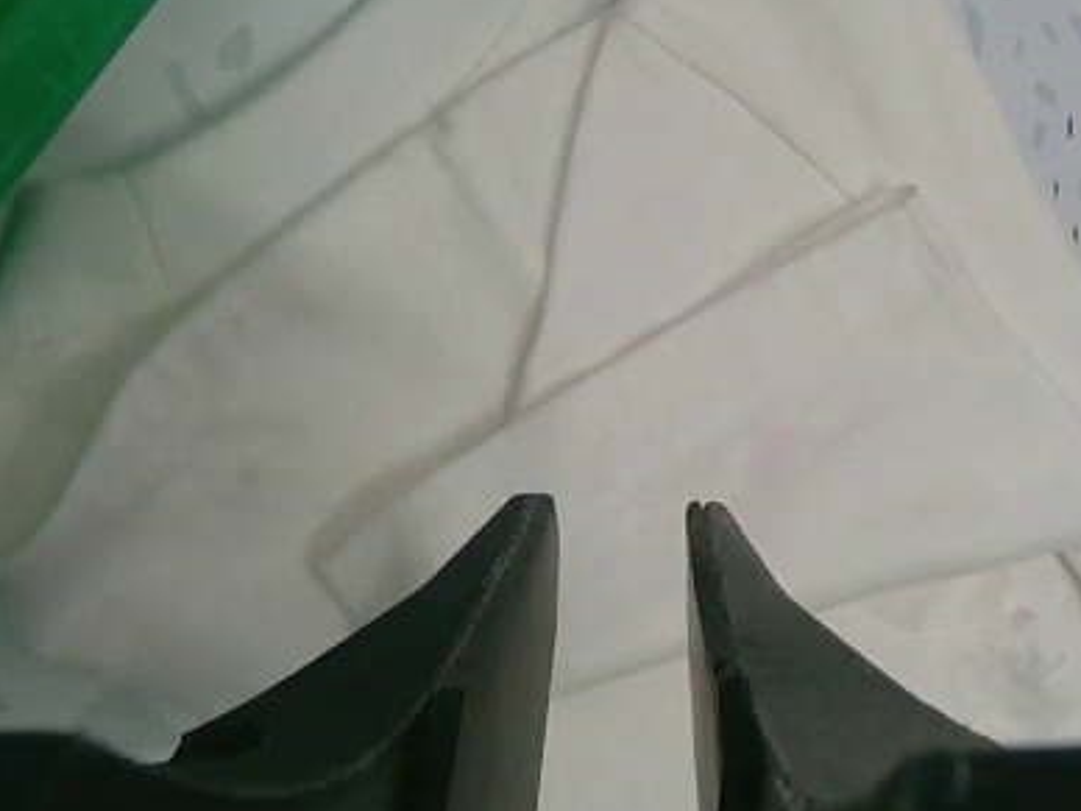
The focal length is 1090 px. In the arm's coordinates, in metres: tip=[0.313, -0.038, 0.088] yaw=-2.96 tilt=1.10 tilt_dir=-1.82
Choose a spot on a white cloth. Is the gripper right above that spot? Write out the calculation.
White cloth: at (625, 266)
Spot straight below the gripper: (363, 498)
Gap right in the picture: about 0.063 m
Gap up in the picture: about 0.053 m
Picture right, in the arm's axes = (cos(yaw), sin(yaw)) = (cos(-2.96), sin(-2.96)) = (-0.984, -0.181)
Picture up, in the arm's axes = (-sin(yaw), cos(yaw)) = (0.181, -0.984)
Move = gap right * picture right + gap up * picture up = 0.063 * (-0.984, -0.181) + 0.053 * (0.181, -0.984) = (-0.052, -0.064) m
Target = tip + move = (0.313, -0.038) + (-0.052, -0.064) = (0.261, -0.102) m
Distance to move = sqrt((-0.052)^2 + (-0.064)^2) = 0.082 m
Lined up (within 0.02 m)? 0.082 >= 0.02, so no
